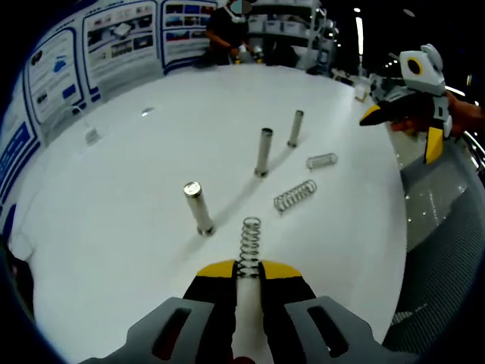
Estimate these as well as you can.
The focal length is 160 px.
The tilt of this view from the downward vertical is 43°.
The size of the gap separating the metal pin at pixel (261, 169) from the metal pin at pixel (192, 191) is 3.1 inches.
